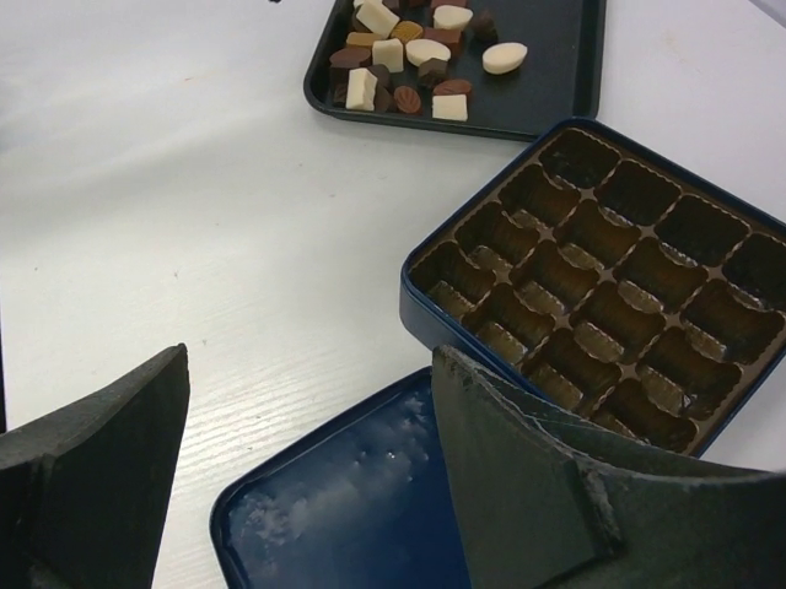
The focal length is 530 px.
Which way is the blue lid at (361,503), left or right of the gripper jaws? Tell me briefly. Right for the blue lid at (361,503).
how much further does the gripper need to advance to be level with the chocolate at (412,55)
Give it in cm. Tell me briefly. 37.8 cm forward.
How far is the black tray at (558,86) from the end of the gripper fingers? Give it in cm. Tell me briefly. About 41.6 cm from the black tray at (558,86).
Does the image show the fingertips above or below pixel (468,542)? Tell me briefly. The fingertips appear above pixel (468,542) in the image.
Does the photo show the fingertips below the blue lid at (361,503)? No.
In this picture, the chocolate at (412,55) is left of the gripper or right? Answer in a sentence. The answer is right.
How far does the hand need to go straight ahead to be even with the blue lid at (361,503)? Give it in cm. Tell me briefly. Approximately 2.3 cm.
